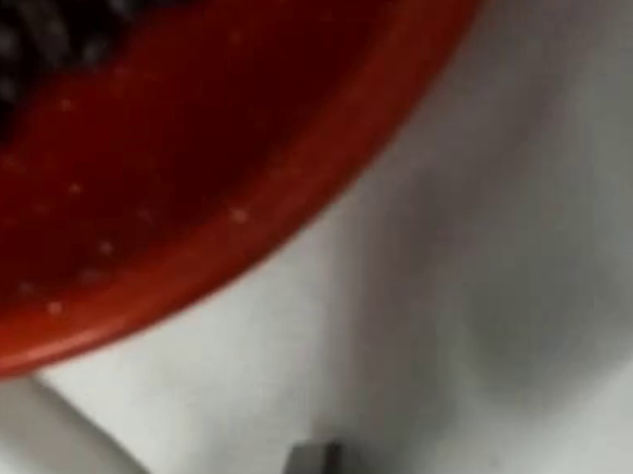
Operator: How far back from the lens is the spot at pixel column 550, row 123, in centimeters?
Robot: Looks like 14 centimeters.
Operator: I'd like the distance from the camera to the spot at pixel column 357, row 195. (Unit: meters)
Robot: Maybe 0.16 meters.
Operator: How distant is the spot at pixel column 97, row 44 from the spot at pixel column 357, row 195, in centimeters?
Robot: Best guess: 4 centimeters.
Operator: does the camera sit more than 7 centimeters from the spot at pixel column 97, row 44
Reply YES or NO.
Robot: YES
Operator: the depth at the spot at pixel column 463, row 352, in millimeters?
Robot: Depth: 158 millimeters.
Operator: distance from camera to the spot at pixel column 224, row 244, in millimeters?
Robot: Its depth is about 134 millimeters.
